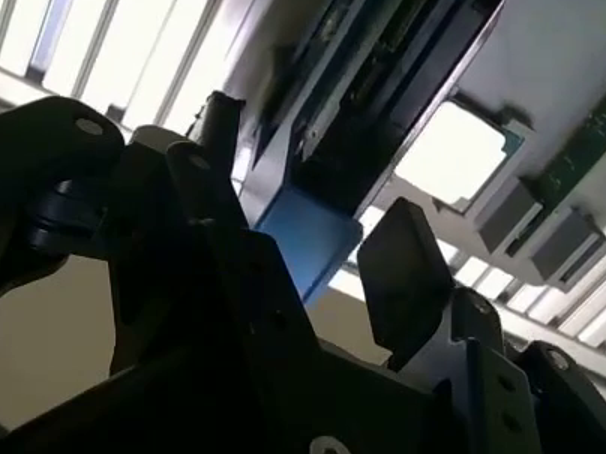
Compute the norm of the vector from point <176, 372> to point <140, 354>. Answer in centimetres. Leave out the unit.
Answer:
2.0
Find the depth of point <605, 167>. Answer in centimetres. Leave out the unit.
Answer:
29.2
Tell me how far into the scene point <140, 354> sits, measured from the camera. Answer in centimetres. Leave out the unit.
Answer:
9.6
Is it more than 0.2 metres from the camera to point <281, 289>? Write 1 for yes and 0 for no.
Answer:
0
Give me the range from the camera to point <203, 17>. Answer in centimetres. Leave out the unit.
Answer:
25.9
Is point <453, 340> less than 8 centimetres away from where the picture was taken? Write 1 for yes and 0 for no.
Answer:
0
